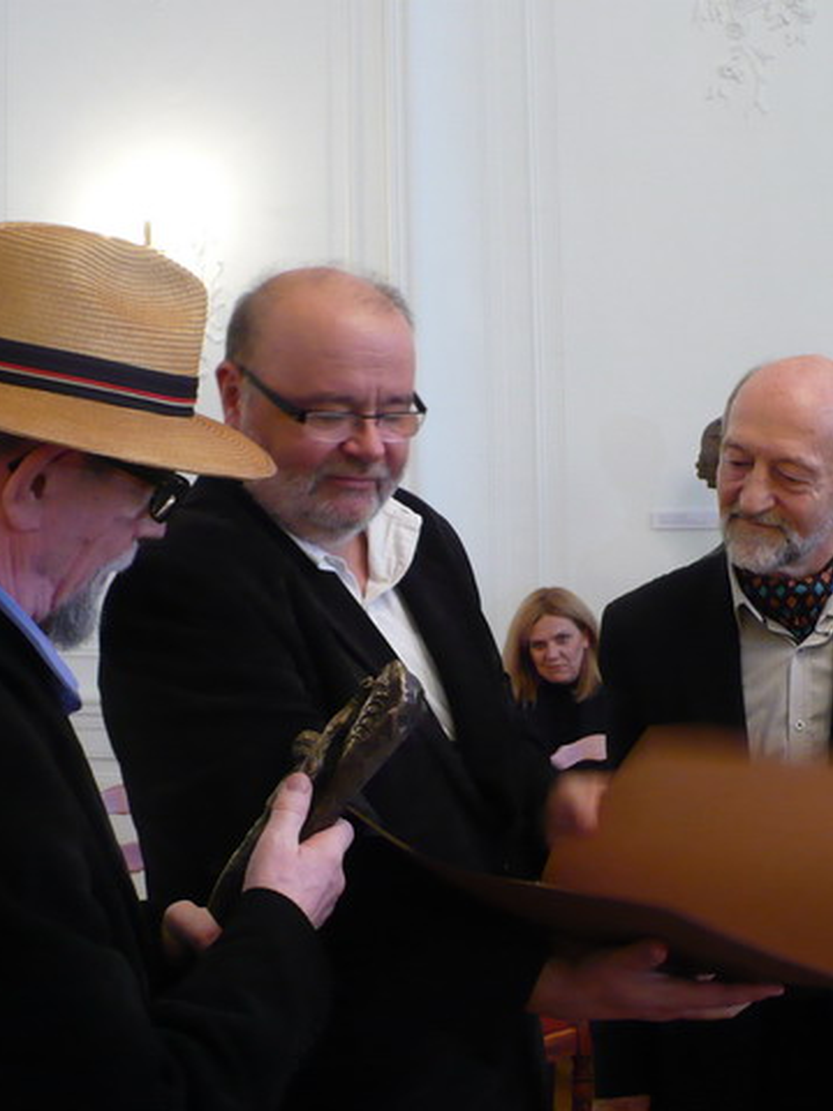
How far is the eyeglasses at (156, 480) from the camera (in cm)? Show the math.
Edges: (17, 457), (173, 512)
Actual size ≈ 13.3 cm
Size in pixels = sqrt((173 - 17)^2 + (512 - 457)^2) = 165 px
Focal length ≈ 1580 px
Depth = focal length * actual size / size in pixels = 1580 * 13.3 / 165 = 127.4 cm
